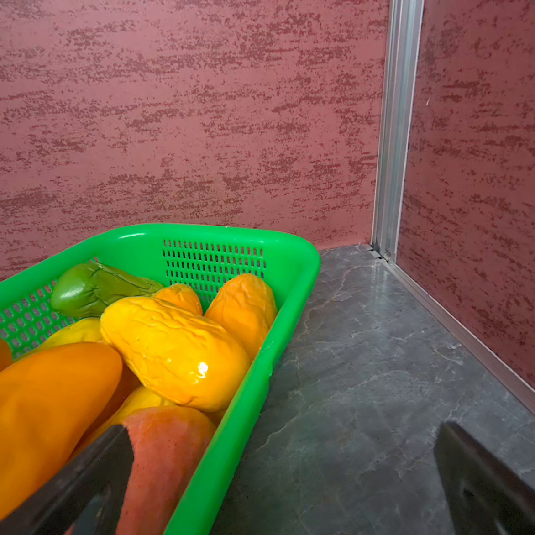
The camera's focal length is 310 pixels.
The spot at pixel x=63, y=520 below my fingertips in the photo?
yes
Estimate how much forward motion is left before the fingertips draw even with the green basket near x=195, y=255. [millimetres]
roughly 268 millimetres
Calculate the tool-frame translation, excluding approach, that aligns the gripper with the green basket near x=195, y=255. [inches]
4.2 inches to the left, 2.4 inches down
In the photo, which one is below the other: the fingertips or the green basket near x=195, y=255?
the fingertips
